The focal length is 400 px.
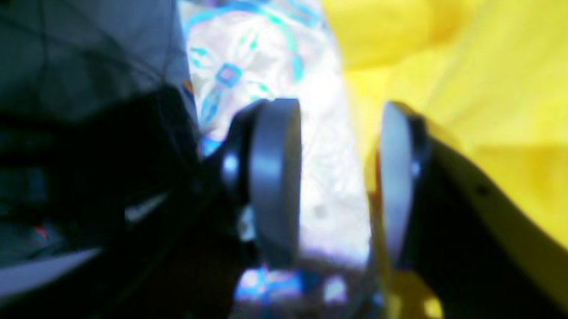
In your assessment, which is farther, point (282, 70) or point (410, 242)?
point (282, 70)

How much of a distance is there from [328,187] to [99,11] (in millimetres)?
1197

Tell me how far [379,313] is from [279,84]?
131mm

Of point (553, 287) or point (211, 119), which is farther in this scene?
point (211, 119)

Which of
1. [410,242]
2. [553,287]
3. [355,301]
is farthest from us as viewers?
[355,301]

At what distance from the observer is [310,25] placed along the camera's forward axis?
8.53 inches

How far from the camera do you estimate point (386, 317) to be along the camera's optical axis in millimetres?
196

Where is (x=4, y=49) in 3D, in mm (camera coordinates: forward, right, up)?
(1300, -827, 333)

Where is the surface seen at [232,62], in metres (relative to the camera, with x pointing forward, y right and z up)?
(0.232, -0.028, 0.055)

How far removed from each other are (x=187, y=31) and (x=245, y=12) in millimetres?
39

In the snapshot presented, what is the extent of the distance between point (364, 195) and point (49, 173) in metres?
1.179

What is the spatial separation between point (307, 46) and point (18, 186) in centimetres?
124.5

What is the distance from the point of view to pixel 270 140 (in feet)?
0.306

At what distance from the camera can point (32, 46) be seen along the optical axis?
126.5 cm

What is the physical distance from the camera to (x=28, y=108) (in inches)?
49.27

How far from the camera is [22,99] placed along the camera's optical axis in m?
1.263

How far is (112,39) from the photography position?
45.86 inches

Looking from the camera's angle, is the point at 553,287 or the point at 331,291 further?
the point at 331,291

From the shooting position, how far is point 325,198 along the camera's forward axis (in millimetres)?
210

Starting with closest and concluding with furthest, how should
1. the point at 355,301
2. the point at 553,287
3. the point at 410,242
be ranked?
the point at 553,287
the point at 410,242
the point at 355,301

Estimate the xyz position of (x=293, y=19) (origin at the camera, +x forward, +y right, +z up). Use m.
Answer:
(0.220, 0.006, 0.078)

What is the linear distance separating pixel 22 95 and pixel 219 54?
126.1 cm

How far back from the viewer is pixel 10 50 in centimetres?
129.2
